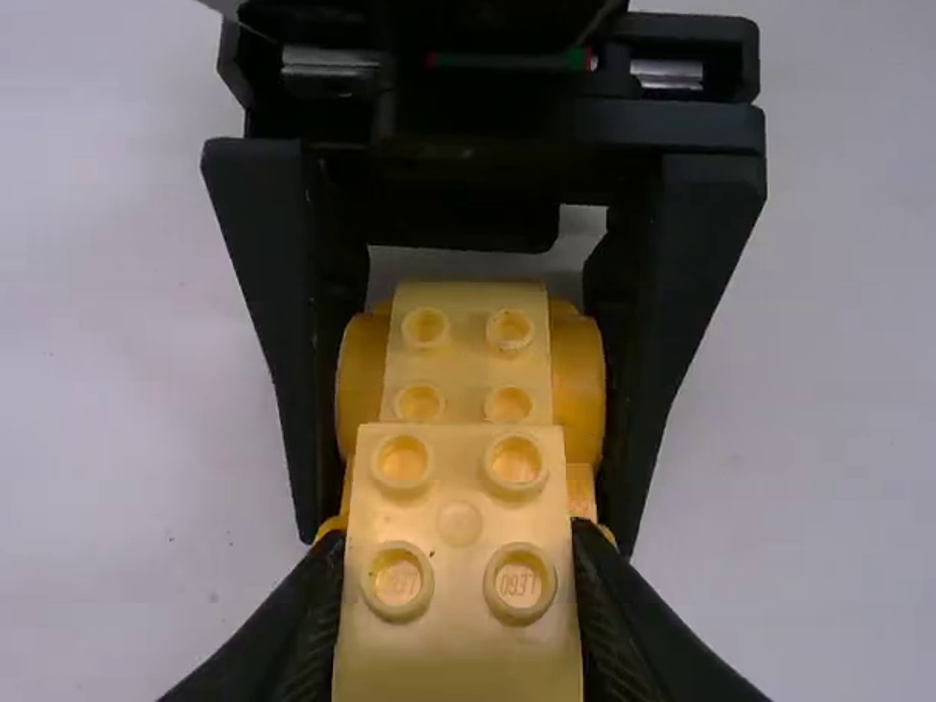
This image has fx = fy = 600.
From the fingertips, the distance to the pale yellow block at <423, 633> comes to 1.7 centimetres.
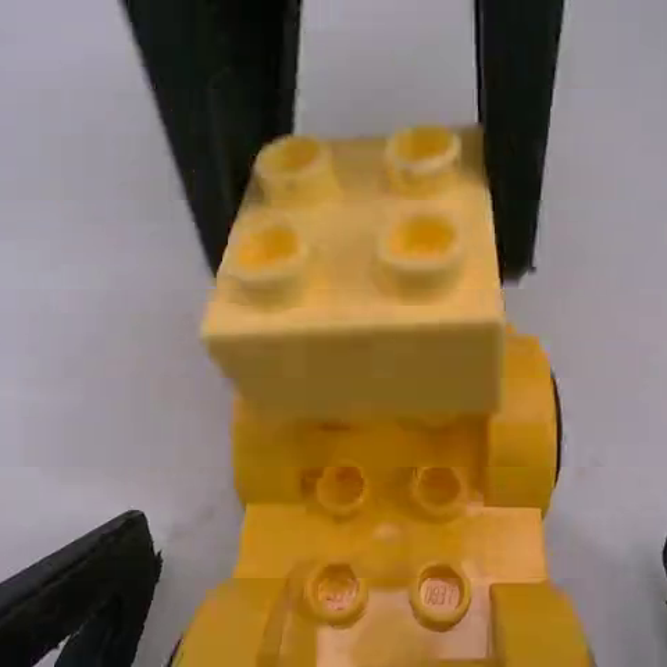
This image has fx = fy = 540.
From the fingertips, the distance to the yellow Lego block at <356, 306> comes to 5.5 centimetres.
